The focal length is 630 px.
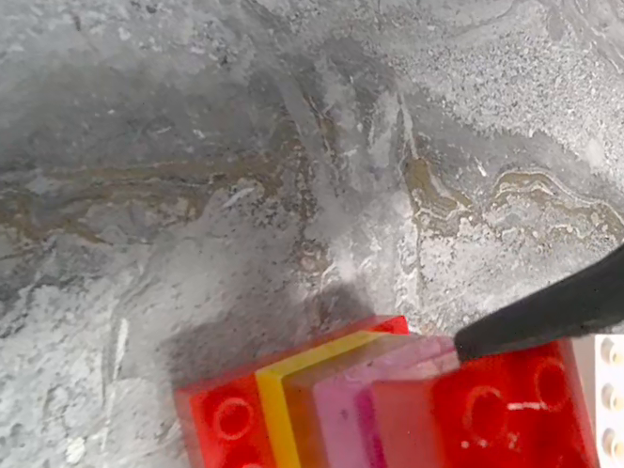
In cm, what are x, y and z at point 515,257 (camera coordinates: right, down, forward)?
(7.9, 0.8, 23.5)

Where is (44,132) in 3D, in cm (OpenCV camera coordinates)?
(-6.2, -2.4, 18.3)

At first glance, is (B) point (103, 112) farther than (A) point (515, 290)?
No

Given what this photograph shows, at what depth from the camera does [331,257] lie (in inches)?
8.18

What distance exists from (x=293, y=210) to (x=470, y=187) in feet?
0.224

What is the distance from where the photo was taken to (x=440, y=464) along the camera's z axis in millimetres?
116

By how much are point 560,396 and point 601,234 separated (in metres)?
0.158

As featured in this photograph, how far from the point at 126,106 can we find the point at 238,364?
0.072m

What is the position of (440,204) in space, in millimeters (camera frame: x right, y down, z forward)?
(47, -10, 224)

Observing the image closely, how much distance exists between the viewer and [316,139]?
209mm

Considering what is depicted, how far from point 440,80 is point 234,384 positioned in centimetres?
12.3

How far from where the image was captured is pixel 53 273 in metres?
0.181

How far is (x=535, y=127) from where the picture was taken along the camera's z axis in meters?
0.245

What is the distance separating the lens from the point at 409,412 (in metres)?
0.122

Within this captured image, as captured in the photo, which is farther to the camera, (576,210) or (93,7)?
(576,210)

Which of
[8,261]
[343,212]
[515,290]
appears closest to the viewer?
[8,261]

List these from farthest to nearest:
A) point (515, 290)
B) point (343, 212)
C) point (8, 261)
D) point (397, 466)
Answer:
point (515, 290) → point (343, 212) → point (8, 261) → point (397, 466)

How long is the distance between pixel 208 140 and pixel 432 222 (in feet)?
0.255

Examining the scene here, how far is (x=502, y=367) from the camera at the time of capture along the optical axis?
0.119 metres

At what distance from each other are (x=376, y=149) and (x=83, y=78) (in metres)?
0.084

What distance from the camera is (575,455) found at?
4.74 inches

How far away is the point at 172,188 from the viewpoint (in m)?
0.193

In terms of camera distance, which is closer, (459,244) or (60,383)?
(60,383)
